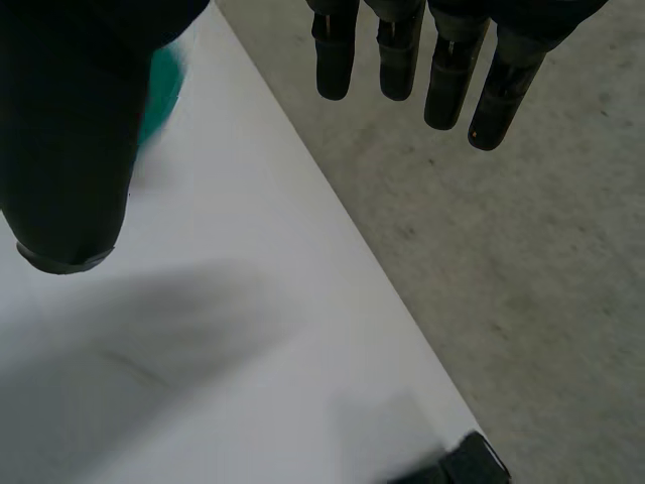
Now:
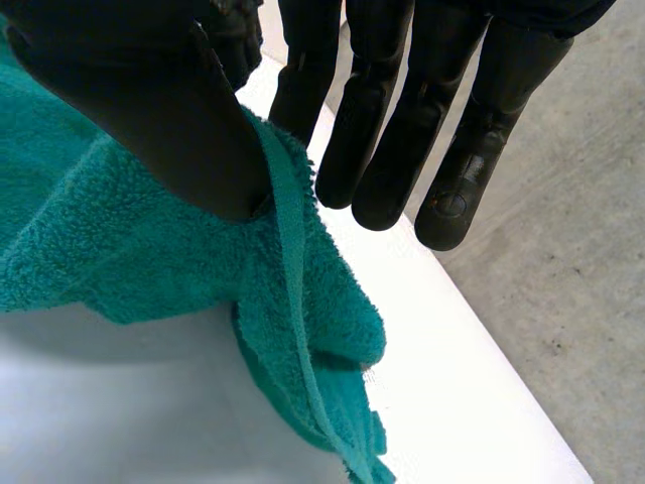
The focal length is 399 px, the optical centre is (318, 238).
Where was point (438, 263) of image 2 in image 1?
[311, 156]
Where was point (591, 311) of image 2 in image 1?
[438, 198]
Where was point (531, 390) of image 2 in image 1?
[385, 272]
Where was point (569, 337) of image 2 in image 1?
[420, 223]
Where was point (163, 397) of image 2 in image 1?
out of view
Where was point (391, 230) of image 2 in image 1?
[261, 115]
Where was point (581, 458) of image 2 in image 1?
[418, 325]
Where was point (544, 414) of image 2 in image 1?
[393, 292]
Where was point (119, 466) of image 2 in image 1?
out of view
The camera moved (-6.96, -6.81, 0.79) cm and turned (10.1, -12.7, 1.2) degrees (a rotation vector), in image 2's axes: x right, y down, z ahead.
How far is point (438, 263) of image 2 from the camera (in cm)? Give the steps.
Same point in image 1: (311, 156)
Lens distortion: small
With the camera's turn undone = (311, 156) rotated by (-10.1, 12.7, -1.2) degrees = (399, 226)
Shift in x = 399 - 438 = -39 px
Pixels from centre = 399 - 318 = 81 px
Depth = (focal length * move right - pixels from centre * move ahead) / shift = (399 * (-6.96) - 81 * 0.79) / (-39) = (-2777.04 - 63.99) / (-39) = -2841.03 / (-39) = 72.8 cm
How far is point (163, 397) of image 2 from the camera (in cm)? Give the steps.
Same point in image 1: out of view, so can't triangulate
Depth ~ 22.0 cm
